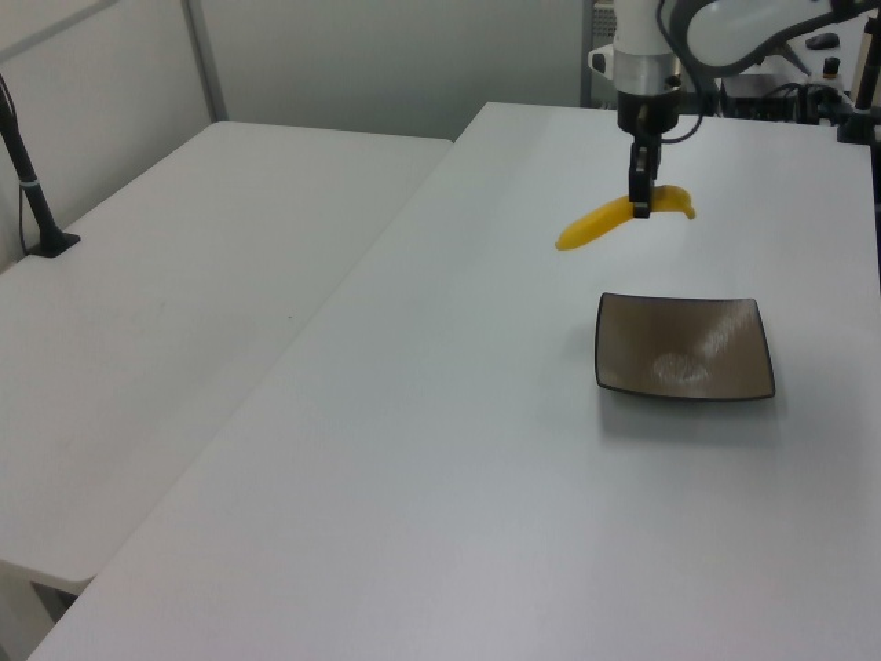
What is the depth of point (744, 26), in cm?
83.2
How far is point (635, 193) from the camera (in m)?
1.080
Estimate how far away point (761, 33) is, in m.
0.835
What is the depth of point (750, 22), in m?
0.830
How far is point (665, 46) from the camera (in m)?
0.960
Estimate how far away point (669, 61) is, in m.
0.971
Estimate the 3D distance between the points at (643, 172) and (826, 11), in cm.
27.9
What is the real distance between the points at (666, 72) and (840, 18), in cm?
20.4
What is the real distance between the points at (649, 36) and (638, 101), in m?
0.083
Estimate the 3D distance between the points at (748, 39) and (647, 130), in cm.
20.3
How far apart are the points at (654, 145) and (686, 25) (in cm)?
22.1
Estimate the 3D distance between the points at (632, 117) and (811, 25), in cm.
24.4
